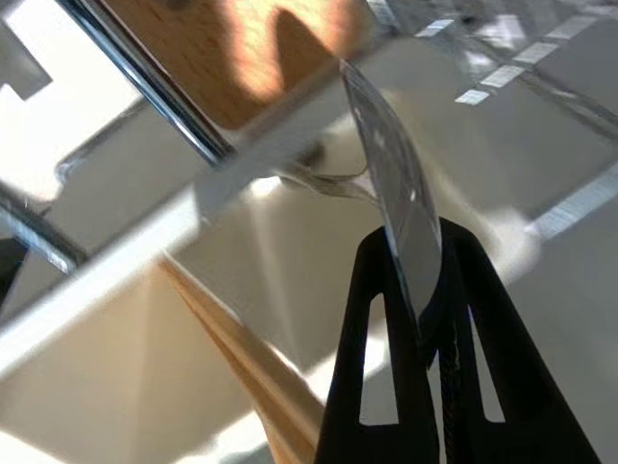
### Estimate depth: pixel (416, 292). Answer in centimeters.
11 centimeters.

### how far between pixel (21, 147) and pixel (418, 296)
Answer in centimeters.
76 centimeters.

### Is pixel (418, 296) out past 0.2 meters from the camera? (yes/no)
No.

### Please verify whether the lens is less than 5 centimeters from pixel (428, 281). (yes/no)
No.

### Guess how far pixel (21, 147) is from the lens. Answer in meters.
0.76 meters.

